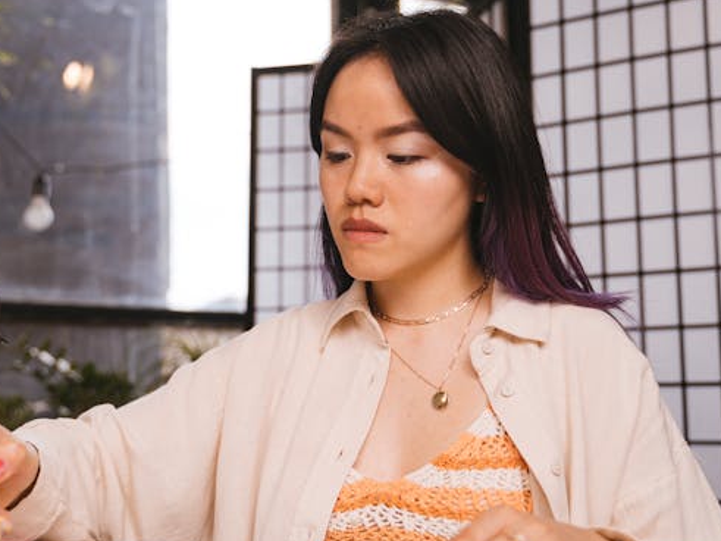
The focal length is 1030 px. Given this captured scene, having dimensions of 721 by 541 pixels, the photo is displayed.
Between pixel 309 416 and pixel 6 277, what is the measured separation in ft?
9.05

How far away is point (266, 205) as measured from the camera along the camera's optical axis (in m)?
4.11

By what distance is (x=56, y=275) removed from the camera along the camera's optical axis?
3902mm

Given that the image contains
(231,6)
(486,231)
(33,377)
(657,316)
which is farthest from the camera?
(231,6)

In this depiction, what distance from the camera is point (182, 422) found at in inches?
53.3

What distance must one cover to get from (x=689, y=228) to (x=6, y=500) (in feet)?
8.06

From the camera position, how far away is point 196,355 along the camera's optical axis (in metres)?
3.77

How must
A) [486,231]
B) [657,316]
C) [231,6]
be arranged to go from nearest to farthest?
1. [486,231]
2. [657,316]
3. [231,6]

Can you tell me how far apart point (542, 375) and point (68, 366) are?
107 inches

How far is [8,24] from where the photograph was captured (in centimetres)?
384

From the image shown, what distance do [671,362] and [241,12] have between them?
243 cm

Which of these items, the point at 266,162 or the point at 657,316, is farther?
the point at 266,162

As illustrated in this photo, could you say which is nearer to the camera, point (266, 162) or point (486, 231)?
point (486, 231)

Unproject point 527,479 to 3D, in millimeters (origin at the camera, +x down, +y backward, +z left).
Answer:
(254, -1255, -203)

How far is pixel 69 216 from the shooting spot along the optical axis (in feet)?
13.0

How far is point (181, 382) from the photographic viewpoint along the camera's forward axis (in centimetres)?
138

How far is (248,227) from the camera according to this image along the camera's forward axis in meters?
3.95

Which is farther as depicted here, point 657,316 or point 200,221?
point 200,221

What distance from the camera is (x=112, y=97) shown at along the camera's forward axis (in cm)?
409

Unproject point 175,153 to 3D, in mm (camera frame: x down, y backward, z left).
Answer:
(-478, -4205, 757)

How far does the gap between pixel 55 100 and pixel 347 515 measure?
3119 millimetres

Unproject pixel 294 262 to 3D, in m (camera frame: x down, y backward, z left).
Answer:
(-0.03, -4.05, 0.26)

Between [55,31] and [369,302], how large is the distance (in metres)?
2.95
